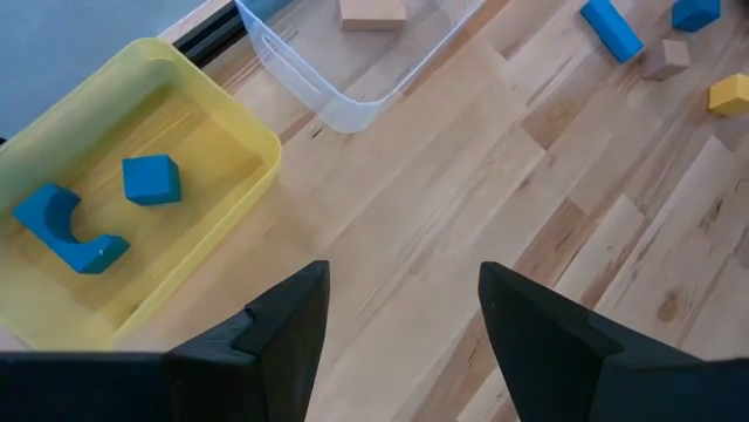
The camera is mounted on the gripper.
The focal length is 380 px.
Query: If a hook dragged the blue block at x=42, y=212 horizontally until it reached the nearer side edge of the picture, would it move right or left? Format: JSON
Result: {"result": "left"}
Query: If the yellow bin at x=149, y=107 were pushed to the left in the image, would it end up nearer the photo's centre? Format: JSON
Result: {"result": "no"}
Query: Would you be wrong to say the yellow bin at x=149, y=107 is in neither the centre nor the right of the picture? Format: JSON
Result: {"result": "no"}
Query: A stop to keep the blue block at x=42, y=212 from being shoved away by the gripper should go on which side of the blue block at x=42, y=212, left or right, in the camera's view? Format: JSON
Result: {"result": "left"}
